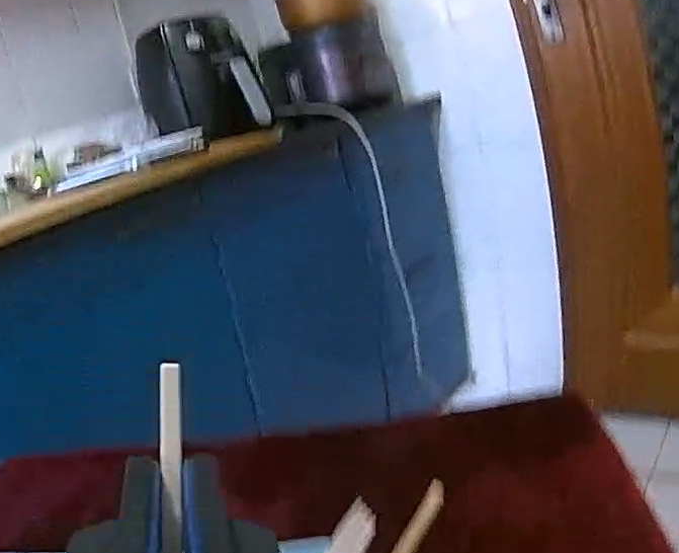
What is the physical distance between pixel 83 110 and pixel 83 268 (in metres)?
0.669

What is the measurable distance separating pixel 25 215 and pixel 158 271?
0.242 metres

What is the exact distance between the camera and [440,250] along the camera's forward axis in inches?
62.01

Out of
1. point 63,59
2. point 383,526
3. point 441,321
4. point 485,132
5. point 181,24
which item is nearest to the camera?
point 383,526

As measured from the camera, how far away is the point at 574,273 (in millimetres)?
1369

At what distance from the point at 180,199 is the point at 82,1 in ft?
2.430

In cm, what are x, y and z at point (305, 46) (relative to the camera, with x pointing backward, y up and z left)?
(-138.1, 53.3, 5.8)

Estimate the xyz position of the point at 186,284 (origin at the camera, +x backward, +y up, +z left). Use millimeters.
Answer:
(-966, -12, 242)

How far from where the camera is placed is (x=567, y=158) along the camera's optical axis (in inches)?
50.50

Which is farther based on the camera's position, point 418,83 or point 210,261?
point 418,83

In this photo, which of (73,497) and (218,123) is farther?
(218,123)

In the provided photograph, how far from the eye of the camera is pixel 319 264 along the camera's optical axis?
1216 millimetres

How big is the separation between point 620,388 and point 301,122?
965mm

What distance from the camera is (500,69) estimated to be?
1390mm

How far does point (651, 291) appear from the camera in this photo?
4.184ft

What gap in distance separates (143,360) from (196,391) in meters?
0.123

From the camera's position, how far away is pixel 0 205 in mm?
1048

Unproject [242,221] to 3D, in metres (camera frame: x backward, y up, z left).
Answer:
(-1.053, 0.094, 0.165)

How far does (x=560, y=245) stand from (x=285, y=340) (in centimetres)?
69.3

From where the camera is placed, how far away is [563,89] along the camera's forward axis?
1227 mm

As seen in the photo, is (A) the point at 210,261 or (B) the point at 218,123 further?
(B) the point at 218,123

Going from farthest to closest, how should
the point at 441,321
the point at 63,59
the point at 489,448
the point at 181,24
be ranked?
1. the point at 441,321
2. the point at 63,59
3. the point at 181,24
4. the point at 489,448

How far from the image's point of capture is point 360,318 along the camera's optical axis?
1324 millimetres
